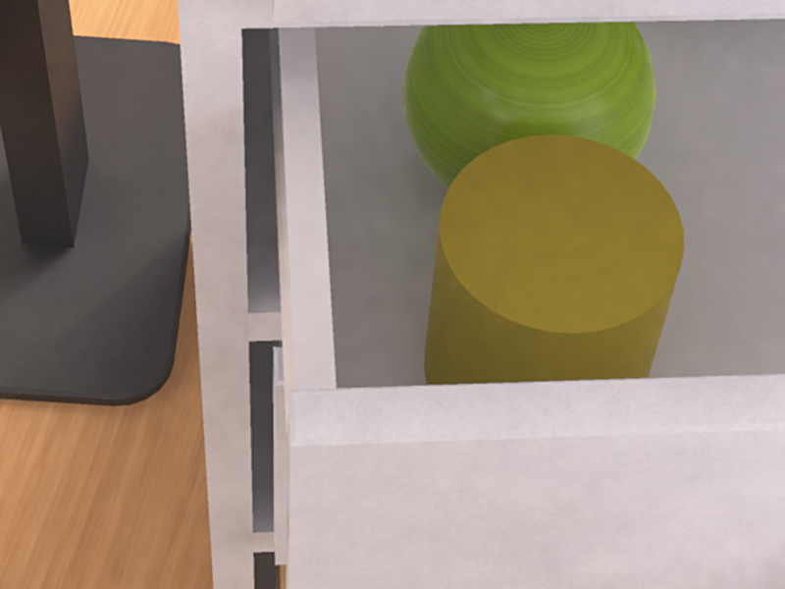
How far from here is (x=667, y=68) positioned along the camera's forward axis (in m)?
0.544

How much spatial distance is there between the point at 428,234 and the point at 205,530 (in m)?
0.396

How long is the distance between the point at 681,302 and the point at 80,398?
1.503ft

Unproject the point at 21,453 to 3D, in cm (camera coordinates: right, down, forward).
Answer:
(-16.9, 7.2, 89.1)

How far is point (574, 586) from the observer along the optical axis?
411 millimetres

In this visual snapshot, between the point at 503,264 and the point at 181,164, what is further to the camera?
the point at 181,164

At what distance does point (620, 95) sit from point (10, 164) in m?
0.478

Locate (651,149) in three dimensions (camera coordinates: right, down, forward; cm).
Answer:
(7.0, -3.9, 52.8)

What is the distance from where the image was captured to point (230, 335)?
1.646 ft

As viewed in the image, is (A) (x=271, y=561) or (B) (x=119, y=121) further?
(B) (x=119, y=121)

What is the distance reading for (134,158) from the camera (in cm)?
97.8

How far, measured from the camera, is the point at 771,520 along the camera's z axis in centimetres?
39.2

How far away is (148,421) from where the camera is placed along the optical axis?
0.904m

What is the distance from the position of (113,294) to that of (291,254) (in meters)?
0.541

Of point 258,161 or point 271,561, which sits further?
point 271,561

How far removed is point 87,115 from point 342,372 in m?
0.540

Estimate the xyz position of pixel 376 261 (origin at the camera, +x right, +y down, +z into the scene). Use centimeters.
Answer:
(-0.4, -0.8, 50.2)

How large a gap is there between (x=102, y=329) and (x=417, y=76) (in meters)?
0.463

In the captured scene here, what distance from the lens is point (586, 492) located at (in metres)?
0.377

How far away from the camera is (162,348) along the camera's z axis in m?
0.915

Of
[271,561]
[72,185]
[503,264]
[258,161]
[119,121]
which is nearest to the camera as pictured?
[503,264]

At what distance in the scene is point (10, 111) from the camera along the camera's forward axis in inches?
33.94

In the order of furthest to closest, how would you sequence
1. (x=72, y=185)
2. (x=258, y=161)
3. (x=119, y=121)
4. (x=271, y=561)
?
(x=119, y=121), (x=72, y=185), (x=271, y=561), (x=258, y=161)
